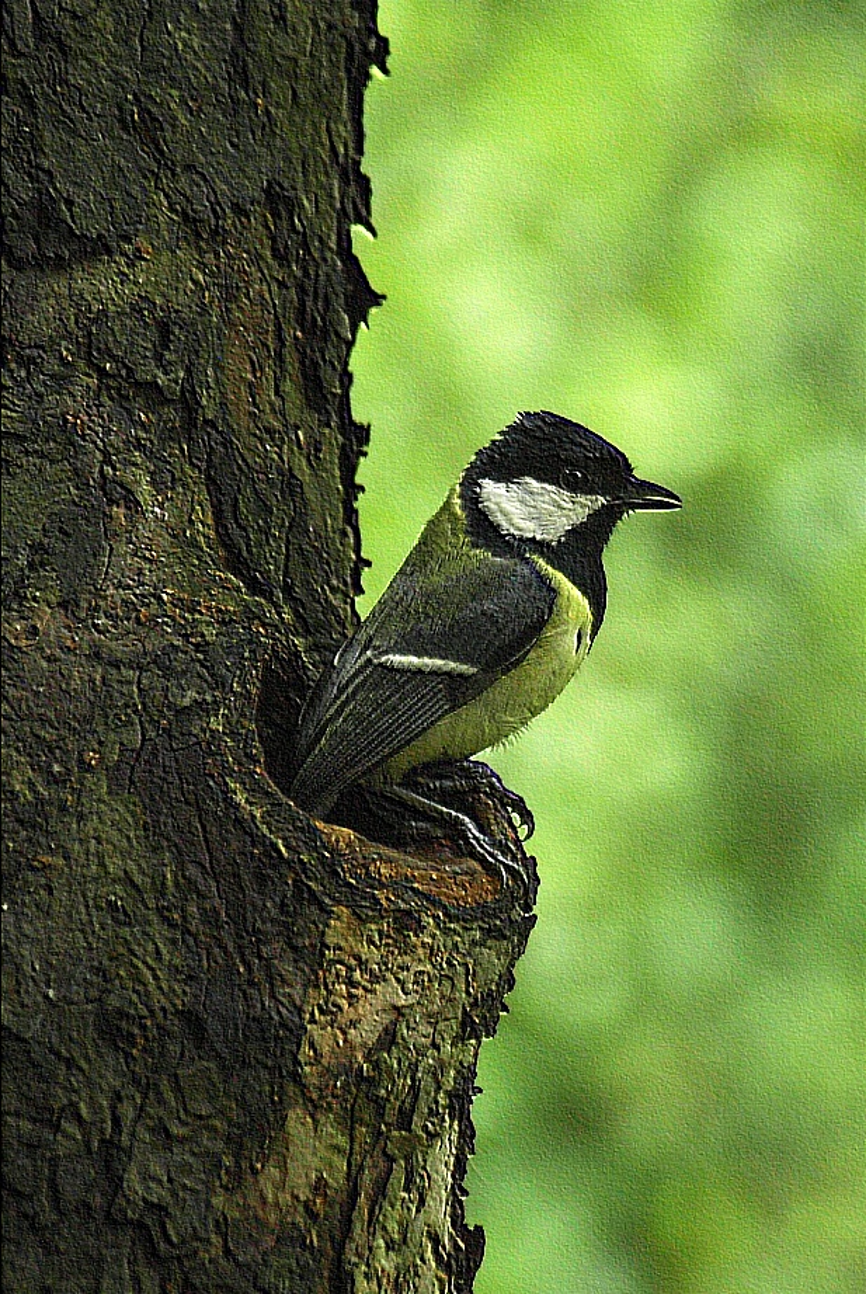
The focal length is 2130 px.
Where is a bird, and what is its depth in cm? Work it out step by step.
Pixel: (475, 633)
Edges: (331, 818), (597, 435)
Span in the image = √((597 − 331)² + (818 − 435)²) = 466 px
Actual span ≈ 8.8 cm
Depth = focal length × actual span ÷ span in the image = 2130 × 8.8 ÷ 466 = 40.2 cm
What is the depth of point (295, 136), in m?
0.387
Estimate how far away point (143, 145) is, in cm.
36.7
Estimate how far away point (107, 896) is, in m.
0.327
